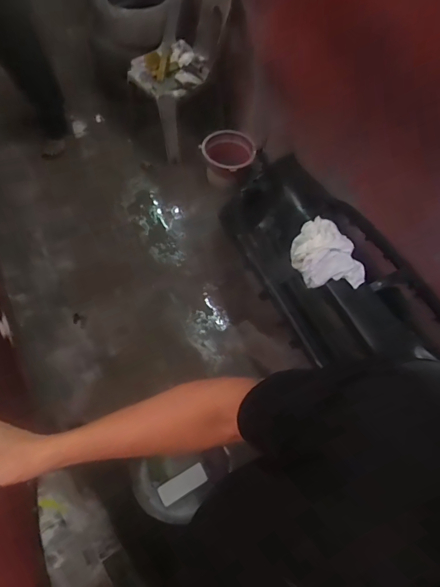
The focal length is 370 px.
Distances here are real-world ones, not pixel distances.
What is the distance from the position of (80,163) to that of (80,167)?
23 millimetres

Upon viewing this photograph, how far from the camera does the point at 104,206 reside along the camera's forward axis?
1.91m

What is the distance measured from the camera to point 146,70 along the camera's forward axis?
71.52 inches

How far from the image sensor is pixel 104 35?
1.90 meters

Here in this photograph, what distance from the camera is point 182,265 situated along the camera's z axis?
1.89 m

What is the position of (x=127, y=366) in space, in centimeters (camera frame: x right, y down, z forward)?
(-38.0, 30.0, 153.2)

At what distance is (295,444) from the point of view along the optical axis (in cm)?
56.8

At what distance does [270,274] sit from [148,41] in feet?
4.76

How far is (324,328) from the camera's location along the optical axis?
1.28 meters

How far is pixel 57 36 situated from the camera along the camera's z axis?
200.2cm

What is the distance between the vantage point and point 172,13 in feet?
6.05

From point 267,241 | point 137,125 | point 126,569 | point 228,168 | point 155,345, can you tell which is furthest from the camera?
point 137,125

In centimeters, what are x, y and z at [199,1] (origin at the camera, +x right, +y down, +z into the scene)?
(-9.4, -133.9, 170.1)

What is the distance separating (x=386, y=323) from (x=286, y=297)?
356 mm

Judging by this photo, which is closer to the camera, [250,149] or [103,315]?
[103,315]

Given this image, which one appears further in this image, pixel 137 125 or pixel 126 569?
pixel 137 125

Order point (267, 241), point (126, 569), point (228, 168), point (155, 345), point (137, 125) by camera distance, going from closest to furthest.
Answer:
1. point (126, 569)
2. point (267, 241)
3. point (155, 345)
4. point (228, 168)
5. point (137, 125)

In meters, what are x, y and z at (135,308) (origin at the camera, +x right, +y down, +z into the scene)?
(-0.357, 0.063, 1.569)

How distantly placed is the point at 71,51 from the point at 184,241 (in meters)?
1.24

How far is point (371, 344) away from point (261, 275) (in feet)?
1.48

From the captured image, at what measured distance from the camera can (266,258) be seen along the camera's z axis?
1401 mm

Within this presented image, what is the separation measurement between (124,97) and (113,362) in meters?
1.41

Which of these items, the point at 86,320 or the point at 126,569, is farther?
the point at 86,320
